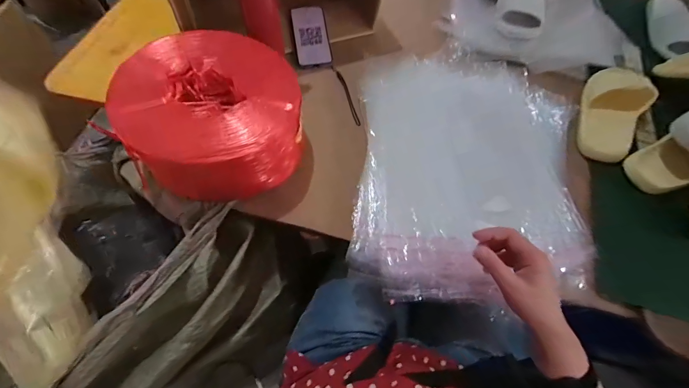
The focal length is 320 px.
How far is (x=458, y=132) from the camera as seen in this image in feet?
2.063

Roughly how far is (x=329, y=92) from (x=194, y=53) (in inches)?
10.39

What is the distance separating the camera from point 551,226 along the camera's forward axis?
1.683 feet

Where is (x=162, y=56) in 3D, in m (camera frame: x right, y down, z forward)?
(-0.291, -0.219, 0.517)

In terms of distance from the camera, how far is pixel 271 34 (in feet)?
1.892

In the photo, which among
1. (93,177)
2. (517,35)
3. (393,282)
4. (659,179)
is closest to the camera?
(393,282)

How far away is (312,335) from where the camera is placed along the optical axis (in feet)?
1.874

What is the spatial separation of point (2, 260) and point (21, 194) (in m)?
0.075

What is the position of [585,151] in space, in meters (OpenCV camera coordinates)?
(0.483, -0.086, 0.646)

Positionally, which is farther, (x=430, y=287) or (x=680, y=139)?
(x=680, y=139)

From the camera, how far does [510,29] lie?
77.4 cm

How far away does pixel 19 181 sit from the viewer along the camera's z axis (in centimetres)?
36.1

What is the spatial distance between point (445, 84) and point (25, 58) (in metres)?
1.583

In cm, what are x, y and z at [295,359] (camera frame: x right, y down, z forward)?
(-8.1, 27.2, 53.3)

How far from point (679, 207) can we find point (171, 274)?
819 millimetres

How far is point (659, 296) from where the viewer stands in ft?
2.038

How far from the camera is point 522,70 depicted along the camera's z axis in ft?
2.257

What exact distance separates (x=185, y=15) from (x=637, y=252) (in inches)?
37.38

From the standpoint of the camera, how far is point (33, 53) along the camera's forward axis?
1.278m

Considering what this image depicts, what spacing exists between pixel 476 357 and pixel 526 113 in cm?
48.1

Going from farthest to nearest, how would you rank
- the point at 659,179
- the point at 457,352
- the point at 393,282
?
the point at 659,179 > the point at 457,352 > the point at 393,282

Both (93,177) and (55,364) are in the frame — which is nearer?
(55,364)

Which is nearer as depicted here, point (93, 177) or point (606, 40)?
point (93, 177)
